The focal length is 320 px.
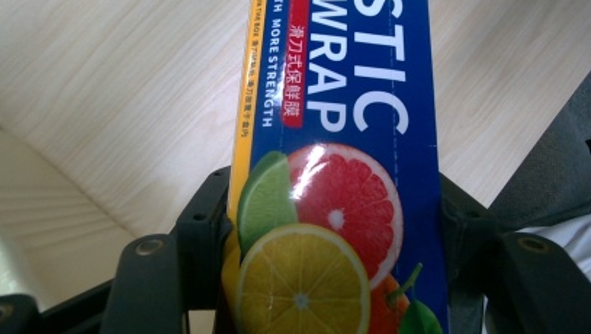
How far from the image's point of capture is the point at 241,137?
0.084 metres

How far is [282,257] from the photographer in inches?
2.86

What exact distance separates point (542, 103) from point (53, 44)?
0.457 meters

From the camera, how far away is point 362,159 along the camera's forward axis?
0.082 m

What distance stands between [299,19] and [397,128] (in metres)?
0.042

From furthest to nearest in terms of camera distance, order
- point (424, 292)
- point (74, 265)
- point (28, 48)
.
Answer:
1. point (28, 48)
2. point (74, 265)
3. point (424, 292)

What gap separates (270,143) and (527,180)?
1.336 feet

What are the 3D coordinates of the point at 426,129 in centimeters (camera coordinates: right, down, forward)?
(3.6, -1.0, 8.8)

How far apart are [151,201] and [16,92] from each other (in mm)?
142

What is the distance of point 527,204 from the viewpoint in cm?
38.1

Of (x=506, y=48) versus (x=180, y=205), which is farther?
(x=506, y=48)

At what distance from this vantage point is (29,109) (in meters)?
0.259

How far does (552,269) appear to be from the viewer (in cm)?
6.1

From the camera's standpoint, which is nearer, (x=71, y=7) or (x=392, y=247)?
(x=392, y=247)

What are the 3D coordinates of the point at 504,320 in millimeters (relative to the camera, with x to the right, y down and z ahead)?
(43, 32, 65)

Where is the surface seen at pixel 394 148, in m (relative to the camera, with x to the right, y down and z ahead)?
(0.027, -0.005, 0.085)

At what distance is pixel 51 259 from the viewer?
0.537ft

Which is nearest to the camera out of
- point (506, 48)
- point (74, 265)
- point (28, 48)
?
point (74, 265)

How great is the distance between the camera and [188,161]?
0.894 feet

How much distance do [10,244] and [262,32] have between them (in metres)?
0.157

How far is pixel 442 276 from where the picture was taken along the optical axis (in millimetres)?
78

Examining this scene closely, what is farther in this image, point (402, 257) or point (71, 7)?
point (71, 7)

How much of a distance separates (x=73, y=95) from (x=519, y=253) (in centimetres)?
31.7
